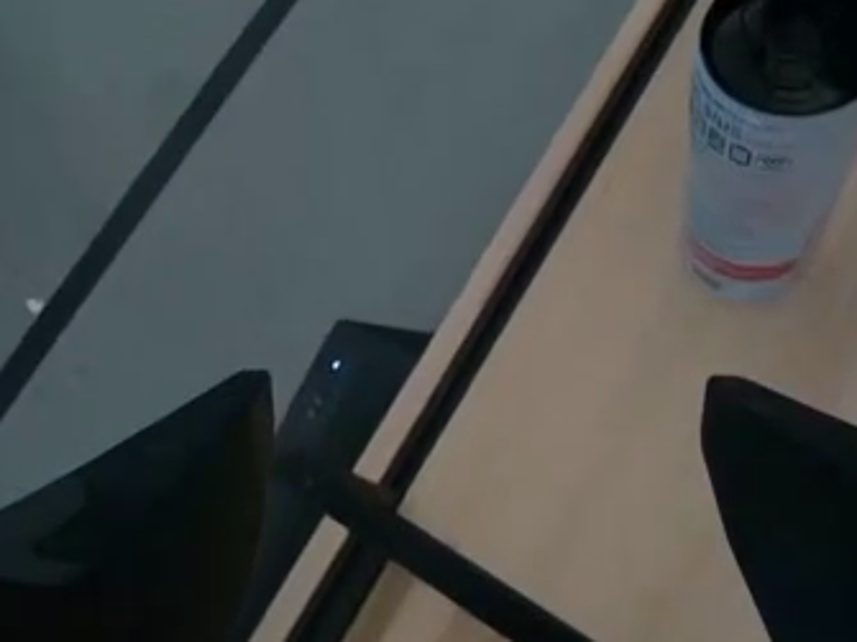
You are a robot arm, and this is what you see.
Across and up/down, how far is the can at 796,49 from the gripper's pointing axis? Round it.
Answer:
right 10 cm, up 4 cm
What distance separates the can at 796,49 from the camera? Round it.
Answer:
24 cm
